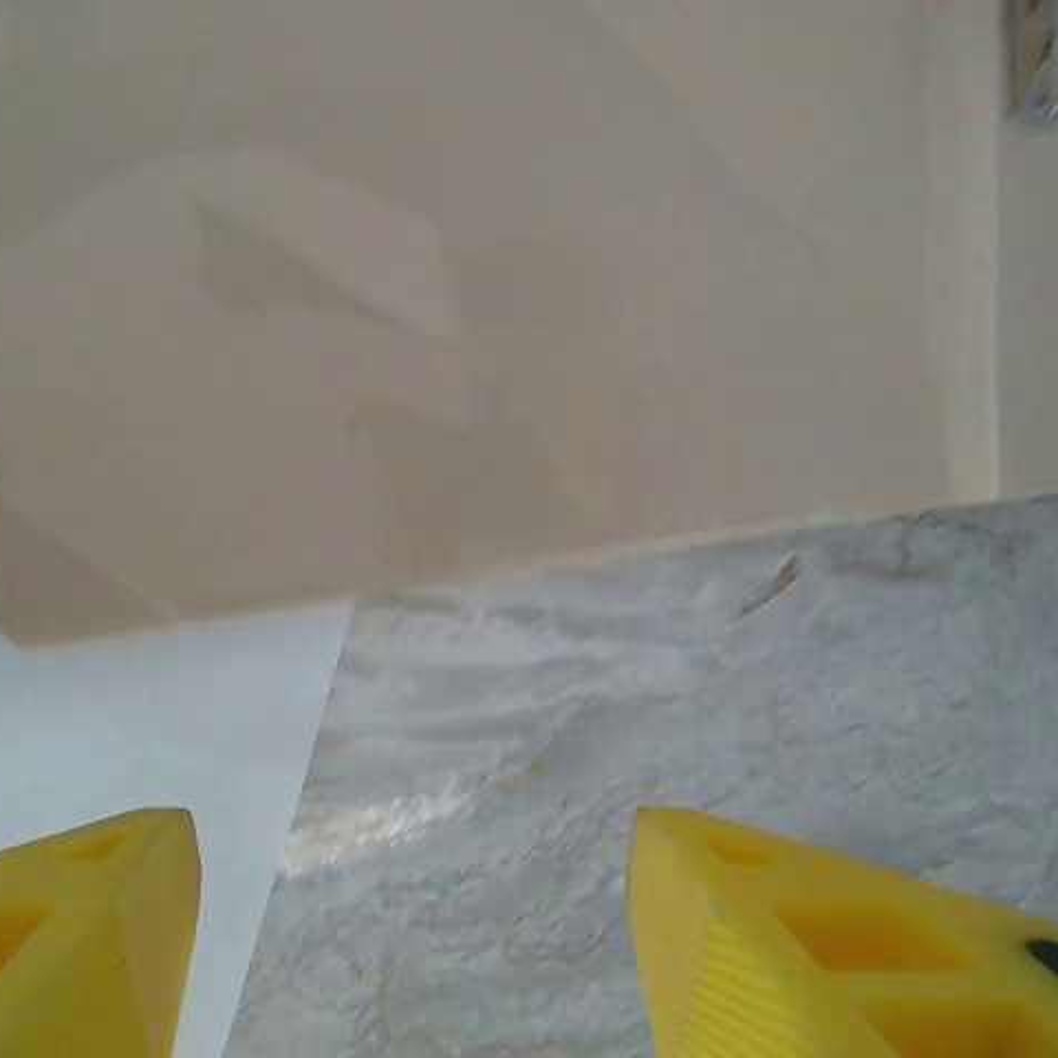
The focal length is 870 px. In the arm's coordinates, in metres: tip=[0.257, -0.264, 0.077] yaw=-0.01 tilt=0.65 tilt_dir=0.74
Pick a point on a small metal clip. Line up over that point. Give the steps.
Small metal clip: at (1034, 67)
Spot straight below the gripper: (236, 729)
Error right in the image ≈ 0.233 m
Error up in the image ≈ 0.163 m
Image right, in the arm's axes = (cos(yaw), sin(yaw)) = (cos(-0.01), sin(-0.01)) = (1.000, -0.010)
Image up, in the arm's axes = (-sin(yaw), cos(yaw)) = (0.010, 1.000)
Move = error right × image right + error up × image up = 0.233 × (1.000, -0.010) + 0.163 × (0.010, 1.000) = (0.235, 0.161) m
Target = tip + move = (0.257, -0.264) + (0.235, 0.161) = (0.492, -0.103) m
Distance to move = √(0.235² + 0.161²) = 0.285 m
Lined up before moving (within 0.02 m)? 0.285 ≥ 0.02, so no
